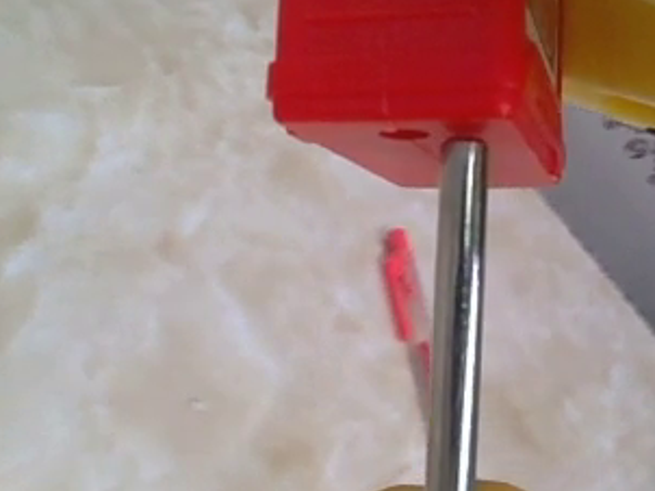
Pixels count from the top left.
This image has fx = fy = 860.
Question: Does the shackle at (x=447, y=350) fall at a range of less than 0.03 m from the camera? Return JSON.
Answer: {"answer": false}

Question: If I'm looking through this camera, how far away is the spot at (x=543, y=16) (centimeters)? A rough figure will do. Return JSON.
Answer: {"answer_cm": 7}

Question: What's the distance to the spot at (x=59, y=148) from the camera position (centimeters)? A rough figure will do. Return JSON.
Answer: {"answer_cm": 30}

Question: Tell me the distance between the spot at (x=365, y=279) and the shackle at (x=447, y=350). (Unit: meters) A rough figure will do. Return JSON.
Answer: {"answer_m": 0.30}

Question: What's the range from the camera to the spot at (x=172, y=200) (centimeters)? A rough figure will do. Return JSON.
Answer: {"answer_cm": 32}

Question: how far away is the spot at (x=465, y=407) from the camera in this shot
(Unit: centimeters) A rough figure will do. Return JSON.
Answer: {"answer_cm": 7}

